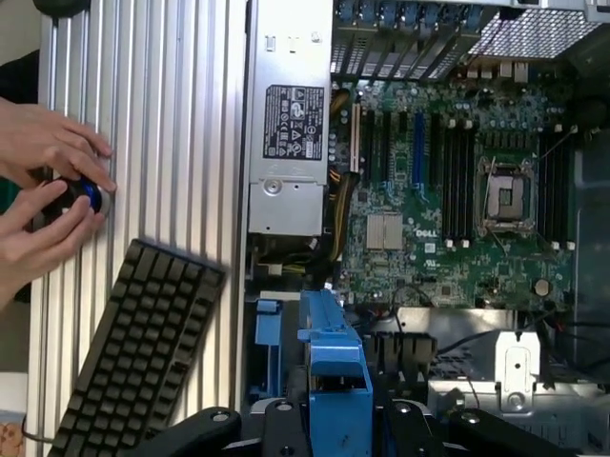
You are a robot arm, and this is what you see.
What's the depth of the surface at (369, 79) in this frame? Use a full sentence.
The camera sees the surface at (369, 79) at a depth of 47.7 centimetres.
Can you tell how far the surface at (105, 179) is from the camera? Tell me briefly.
The surface at (105, 179) sits 46.8 centimetres from the camera.
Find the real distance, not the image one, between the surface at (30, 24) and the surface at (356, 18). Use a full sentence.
A straight line from the surface at (30, 24) to the surface at (356, 18) would be 79.6 centimetres long.
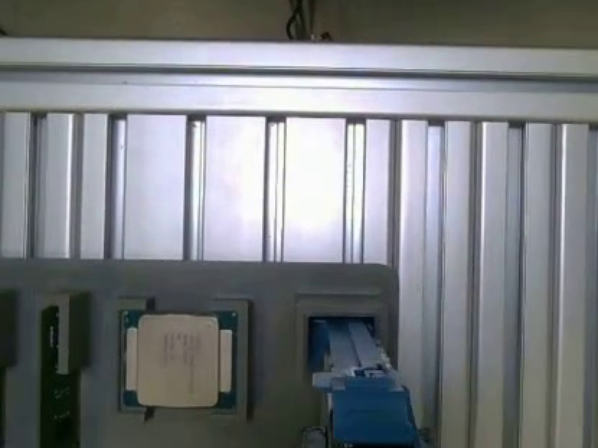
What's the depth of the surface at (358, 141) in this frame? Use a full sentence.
The camera sees the surface at (358, 141) at a depth of 28.1 centimetres.
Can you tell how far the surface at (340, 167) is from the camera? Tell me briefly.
The surface at (340, 167) sits 27.9 centimetres from the camera.
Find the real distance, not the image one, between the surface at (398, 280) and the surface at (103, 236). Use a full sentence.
A straight line from the surface at (398, 280) to the surface at (103, 236) would be 14.6 centimetres long.
